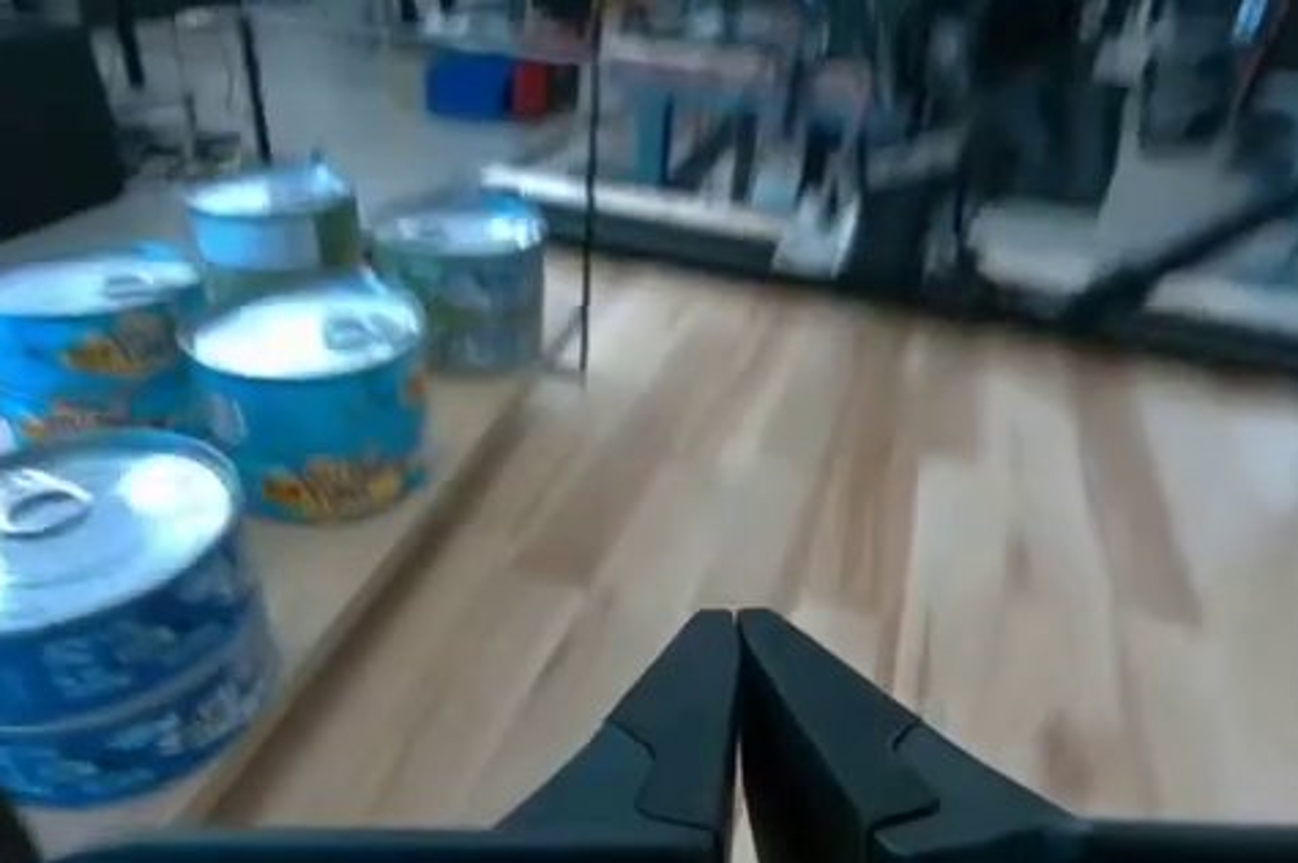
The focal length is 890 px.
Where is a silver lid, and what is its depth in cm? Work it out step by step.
Position in the image: (318, 331)
Endpoints: (194, 357), (419, 312)
Apparent size = √((419 − 194)² + (357 − 312)²) = 229 px
Actual size ≈ 8.0 cm
Distance = focal length × actual size / apparent size = 890 × 8.0 / 229 = 31.1 cm
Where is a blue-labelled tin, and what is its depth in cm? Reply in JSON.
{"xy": [64, 583], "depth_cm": 20.6}
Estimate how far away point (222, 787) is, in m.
0.248
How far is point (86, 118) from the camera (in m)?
3.099
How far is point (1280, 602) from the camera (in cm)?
40.3
